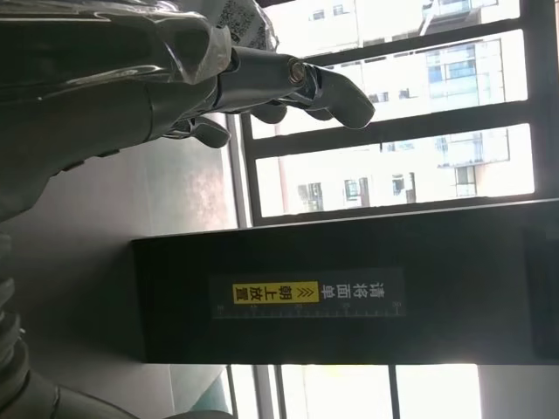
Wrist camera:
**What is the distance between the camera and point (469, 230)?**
Approx. 323 mm

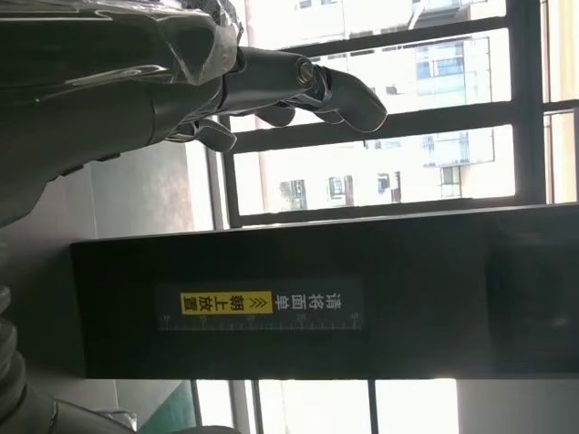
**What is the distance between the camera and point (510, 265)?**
Approx. 313 mm

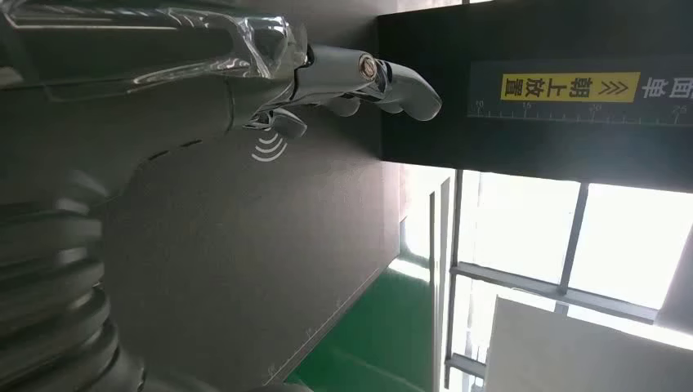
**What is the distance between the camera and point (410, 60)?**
Approx. 311 mm

